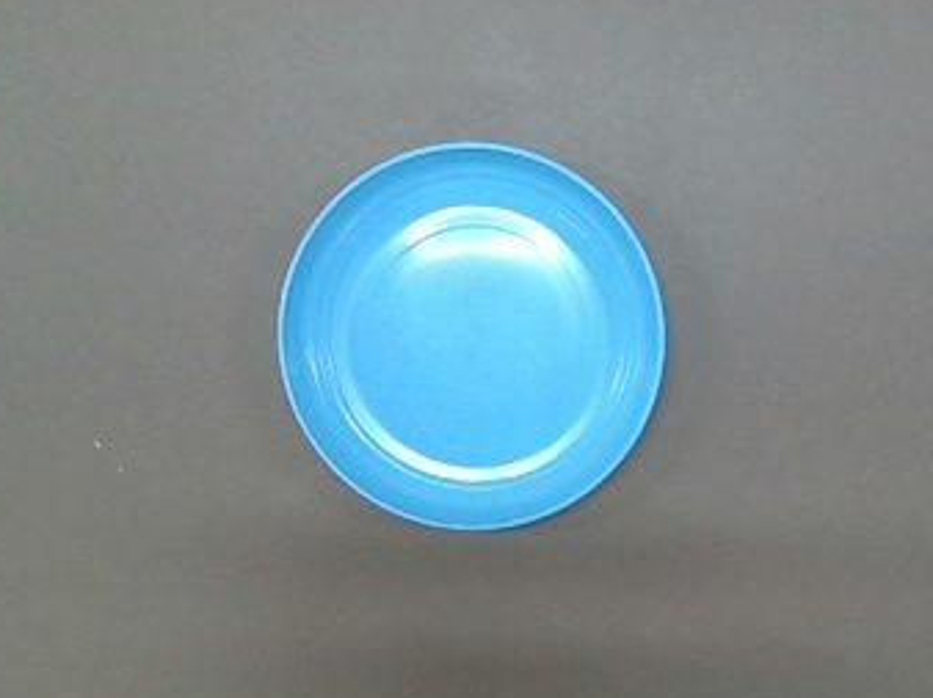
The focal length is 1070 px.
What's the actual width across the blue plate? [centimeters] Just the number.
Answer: 20.0
